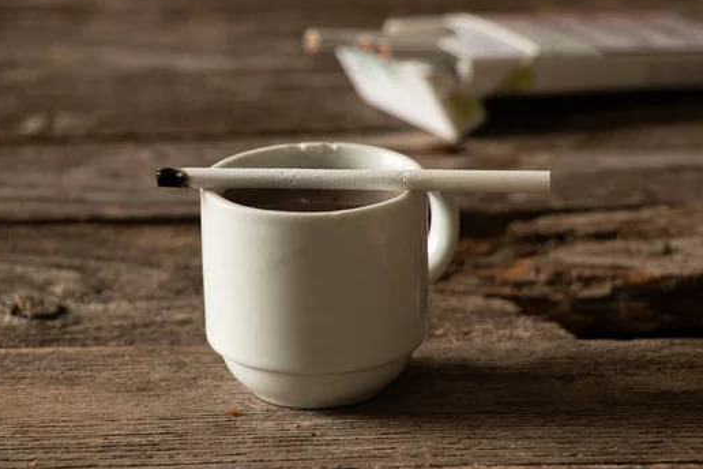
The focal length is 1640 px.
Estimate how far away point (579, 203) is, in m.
0.543
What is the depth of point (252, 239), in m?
0.387
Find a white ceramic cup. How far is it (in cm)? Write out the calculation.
Position in the image: (322, 282)
Edges: (235, 375), (417, 165)
Size in pixels = √((417 - 235)² + (375 - 165)²) = 278 px
Real size ≈ 6.7 cm
Distance = focal length · real size / size in pixels = 1640 · 6.7 / 278 = 39.5 cm
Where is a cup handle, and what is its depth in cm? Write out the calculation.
Position in the image: (442, 233)
Edges: (436, 280), (444, 195)
Size in pixels = √((444 - 436)² + (280 - 195)²) = 85 px
Real size ≈ 2.2 cm
Distance = focal length · real size / size in pixels = 1640 · 2.2 / 85 = 42.4 cm
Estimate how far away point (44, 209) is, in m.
0.542
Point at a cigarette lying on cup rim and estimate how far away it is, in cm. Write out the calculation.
Position in the image: (356, 179)
Edges: (157, 176), (547, 182)
Size in pixels = √((547 - 157)² + (182 - 176)²) = 390 px
Real size ≈ 9.3 cm
Distance = focal length · real size / size in pixels = 1640 · 9.3 / 390 = 39.1 cm
